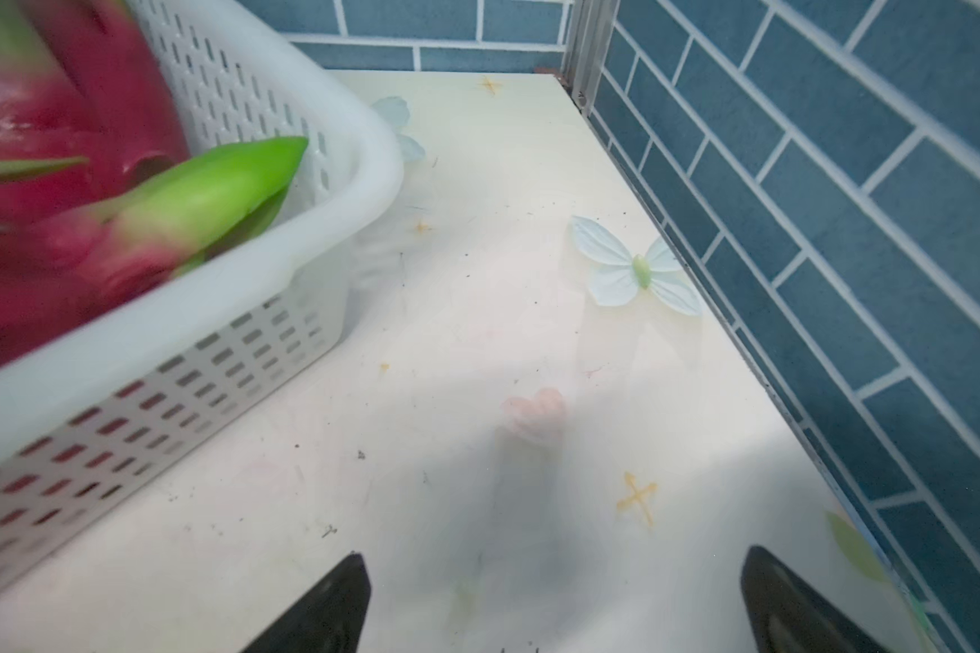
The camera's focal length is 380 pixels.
**Question:** From the jaws, how far left or right is the white basket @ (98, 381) in cm?
**Answer:** 9.9 left

**Question:** how much further does the gripper need to advance to be level with the white basket
Answer in cm. Digits only.
**Answer:** 0.9

